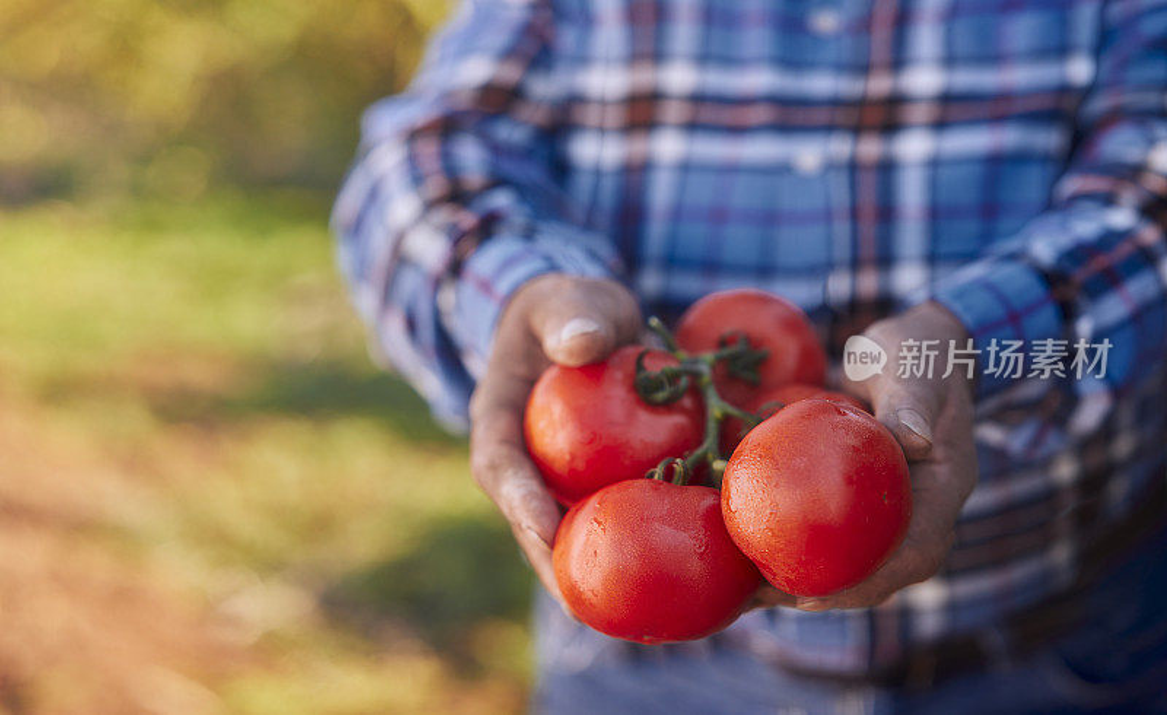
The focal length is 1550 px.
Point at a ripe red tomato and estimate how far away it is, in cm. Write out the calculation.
Pixel: (651, 562)
Edges: (556, 542), (757, 585)
Span in pixels = sqrt((757 - 556)^2 + (585 - 542)^2) = 206 px
Actual span: about 7.4 cm
Distance from the camera = focal length * actual span / span in pixels = 1550 * 7.4 / 206 = 55.7 cm
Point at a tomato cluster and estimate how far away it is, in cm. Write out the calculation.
Pixel: (681, 439)
Edges: (562, 501), (892, 437)
Span in pixels = sqrt((892 - 562)^2 + (501 - 437)^2) = 336 px
Actual span: about 12.2 cm
Distance from the camera = focal length * actual span / span in pixels = 1550 * 12.2 / 336 = 56.3 cm
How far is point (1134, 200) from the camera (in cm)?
67.0
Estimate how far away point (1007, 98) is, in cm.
70.2
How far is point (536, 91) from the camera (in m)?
0.739
